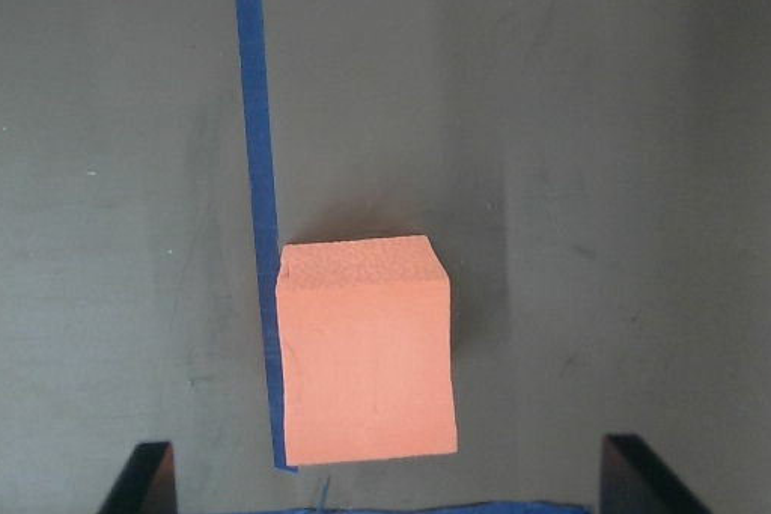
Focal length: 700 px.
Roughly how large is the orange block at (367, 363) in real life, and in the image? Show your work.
Actual size ≈ 8.0 cm
Edges: (360, 242), (373, 458)
Size in pixels = √((373 - 360)² + (458 - 242)²) = 216 px
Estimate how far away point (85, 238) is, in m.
0.287
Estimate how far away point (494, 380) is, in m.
0.300
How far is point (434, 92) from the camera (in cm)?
27.6
